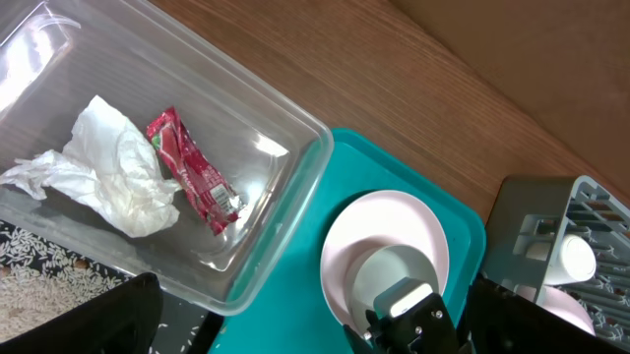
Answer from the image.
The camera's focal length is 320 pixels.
If a hook dragged the white napkin @ (103, 171) horizontally until it lined up with the picture's centre, would it move left or right?
right

If this photo were mirrored left to right, would the red wrapper end up on the left half?
no

One statement says the white napkin @ (103, 171) is right of the image centre; another says it is left. Which should be rejected, the first or the second?
the first

